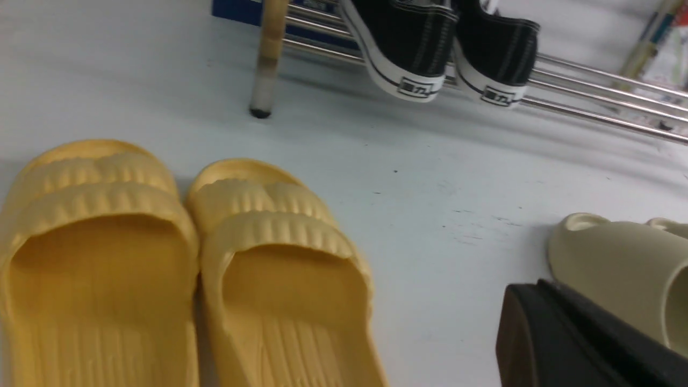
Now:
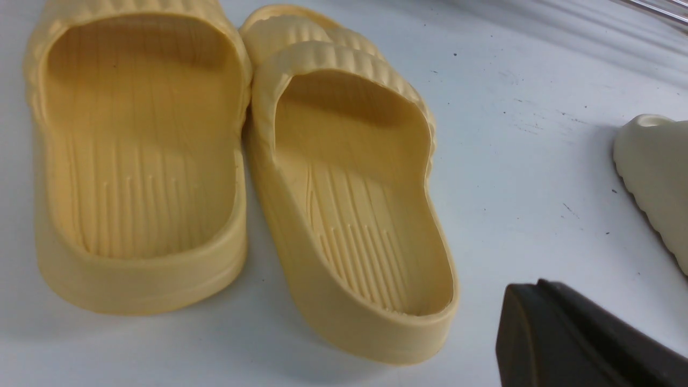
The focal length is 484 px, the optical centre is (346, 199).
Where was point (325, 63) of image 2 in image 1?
[263, 238]
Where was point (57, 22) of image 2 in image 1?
[18, 235]
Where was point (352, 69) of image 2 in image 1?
[288, 239]
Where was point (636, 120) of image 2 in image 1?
[565, 222]
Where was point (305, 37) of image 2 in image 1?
[247, 206]
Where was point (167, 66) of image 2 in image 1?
[125, 238]
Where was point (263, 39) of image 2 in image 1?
[210, 207]
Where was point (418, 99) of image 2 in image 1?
[351, 253]
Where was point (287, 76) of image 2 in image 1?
[229, 254]
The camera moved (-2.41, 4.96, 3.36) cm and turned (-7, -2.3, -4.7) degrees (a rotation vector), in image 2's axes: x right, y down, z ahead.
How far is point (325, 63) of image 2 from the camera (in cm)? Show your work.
In image 1: (263, 238)
Lens distortion: small
With the camera's turn undone = (263, 238) rotated by (7, 2.3, 4.7) degrees = (283, 173)
Disparity in y = 173 - 63 = 110 px
Pixels from centre = 173 - 199 = -26 px
Depth = (focal length * move down - pixels from centre * move ahead) / disparity = (484 * 4.96 - (-26) * 3.36) / 110 = (2400.64 - (-87.36)) / 110 = 2488 / 110 = 22.6 cm
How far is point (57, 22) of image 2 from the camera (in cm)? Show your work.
In image 1: (18, 235)
Lens distortion: small
With the camera's turn undone = (18, 235) rotated by (7, 2.3, 4.7) degrees = (46, 150)
Disparity in y = 150 - 22 = 128 px
Pixels from centre = 150 - 199 = -49 px
Depth = (focal length * move down - pixels from centre * move ahead) / disparity = (484 * 4.96 - (-49) * 3.36) / 128 = (2400.64 - (-164.64)) / 128 = 2565.28 / 128 = 20.0 cm
